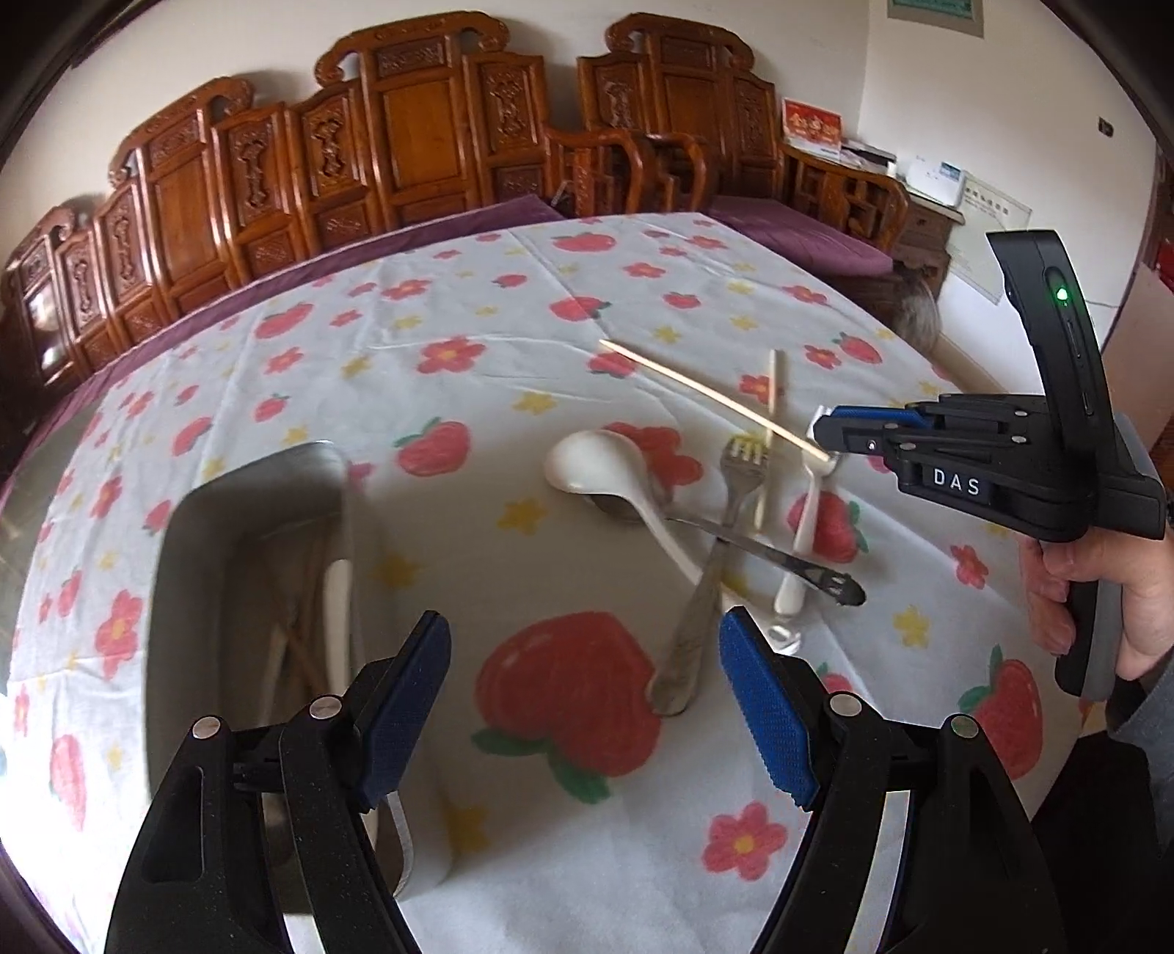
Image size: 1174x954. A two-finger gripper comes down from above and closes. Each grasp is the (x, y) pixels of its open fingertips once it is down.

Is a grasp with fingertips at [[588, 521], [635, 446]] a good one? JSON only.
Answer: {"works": true}

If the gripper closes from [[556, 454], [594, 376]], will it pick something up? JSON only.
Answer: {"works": false, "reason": "finger_hits_object"}

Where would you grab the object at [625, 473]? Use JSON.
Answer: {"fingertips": [[592, 525], [644, 448]]}

